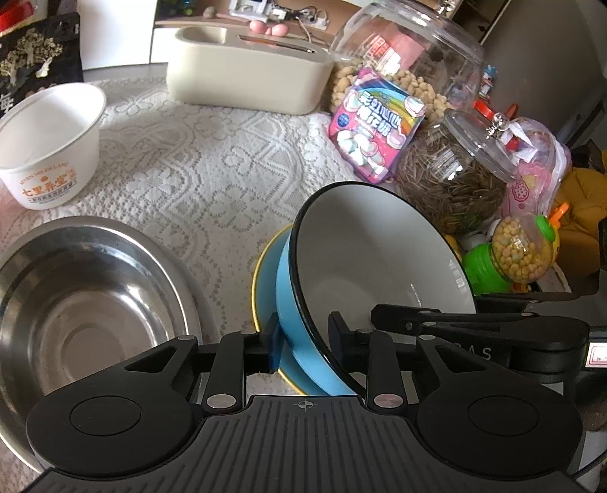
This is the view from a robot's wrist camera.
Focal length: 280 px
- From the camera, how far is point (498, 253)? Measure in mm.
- About 270 mm
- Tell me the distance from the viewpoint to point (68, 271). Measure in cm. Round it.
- About 16 cm
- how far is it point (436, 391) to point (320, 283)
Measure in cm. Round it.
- About 12 cm
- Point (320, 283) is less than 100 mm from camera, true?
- No
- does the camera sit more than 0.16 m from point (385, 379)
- No
